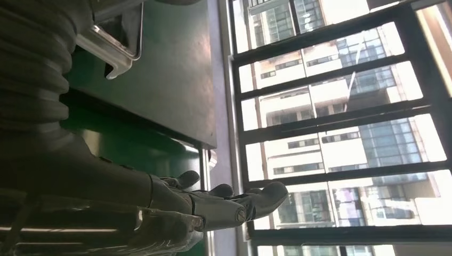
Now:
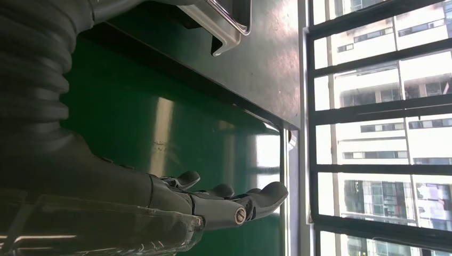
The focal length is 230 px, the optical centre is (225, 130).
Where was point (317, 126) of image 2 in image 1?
[247, 145]
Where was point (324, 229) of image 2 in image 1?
[261, 243]
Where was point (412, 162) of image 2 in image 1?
[328, 171]
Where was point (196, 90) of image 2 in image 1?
[96, 113]
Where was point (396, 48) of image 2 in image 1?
[305, 75]
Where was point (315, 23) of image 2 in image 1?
[238, 51]
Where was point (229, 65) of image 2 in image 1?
[131, 89]
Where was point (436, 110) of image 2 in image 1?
[339, 125]
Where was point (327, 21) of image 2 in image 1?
[249, 50]
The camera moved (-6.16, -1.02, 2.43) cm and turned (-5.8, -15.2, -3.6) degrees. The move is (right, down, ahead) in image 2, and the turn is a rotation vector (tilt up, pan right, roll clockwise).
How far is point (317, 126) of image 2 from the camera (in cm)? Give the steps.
Same point in image 1: (247, 145)
Lens distortion: small
Without the rotation = (247, 145) rotated by (5.8, 15.2, 3.6) degrees = (311, 125)
Shift in x = 311 - 317 = -6 px, too small to triangulate
Estimated depth ≈ 289.0 cm
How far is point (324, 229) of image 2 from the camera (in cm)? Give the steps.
Same point in image 1: (261, 243)
Lens distortion: small
Without the rotation = (261, 243) rotated by (5.8, 15.2, 3.6) degrees = (318, 227)
Shift in x = 318 - 324 = -6 px, too small to triangulate
Estimated depth ≈ 239.7 cm
